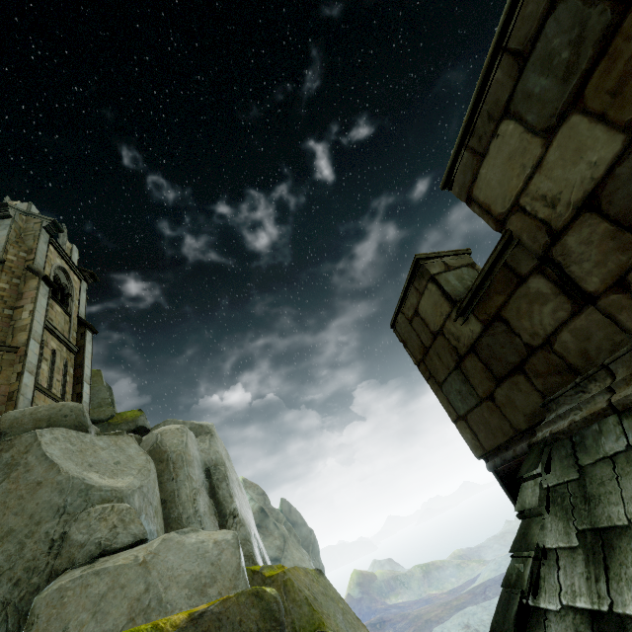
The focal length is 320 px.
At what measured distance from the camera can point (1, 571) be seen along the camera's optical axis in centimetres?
714

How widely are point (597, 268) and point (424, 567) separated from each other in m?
88.1

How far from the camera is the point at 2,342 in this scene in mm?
13227

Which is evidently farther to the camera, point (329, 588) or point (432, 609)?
point (432, 609)

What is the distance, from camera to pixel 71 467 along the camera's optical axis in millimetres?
8852

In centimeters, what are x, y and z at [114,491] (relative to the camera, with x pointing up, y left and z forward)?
(-488, 563, 880)

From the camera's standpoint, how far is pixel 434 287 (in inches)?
133

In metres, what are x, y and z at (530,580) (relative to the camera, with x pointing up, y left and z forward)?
(-1.76, -1.43, 2.11)

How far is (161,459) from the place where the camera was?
13.1m

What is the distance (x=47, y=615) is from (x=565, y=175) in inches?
408

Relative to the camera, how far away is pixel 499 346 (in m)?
2.75

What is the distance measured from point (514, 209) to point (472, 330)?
1.16 meters

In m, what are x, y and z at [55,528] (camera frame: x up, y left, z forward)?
(-5.17, 6.32, 7.67)

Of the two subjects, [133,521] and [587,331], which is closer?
[587,331]

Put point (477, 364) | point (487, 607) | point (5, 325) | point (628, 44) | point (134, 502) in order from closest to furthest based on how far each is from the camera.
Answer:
point (628, 44) < point (477, 364) < point (134, 502) < point (5, 325) < point (487, 607)

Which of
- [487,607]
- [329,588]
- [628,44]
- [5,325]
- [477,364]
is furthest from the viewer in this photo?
[487,607]

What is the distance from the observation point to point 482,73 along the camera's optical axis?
222cm

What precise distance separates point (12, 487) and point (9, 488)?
0.07m

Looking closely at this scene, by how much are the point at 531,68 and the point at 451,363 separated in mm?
2540

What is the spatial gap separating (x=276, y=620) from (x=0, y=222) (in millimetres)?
22737

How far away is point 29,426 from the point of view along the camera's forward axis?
34.6 ft

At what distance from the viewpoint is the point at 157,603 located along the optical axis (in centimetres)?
641

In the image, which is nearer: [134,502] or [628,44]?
[628,44]
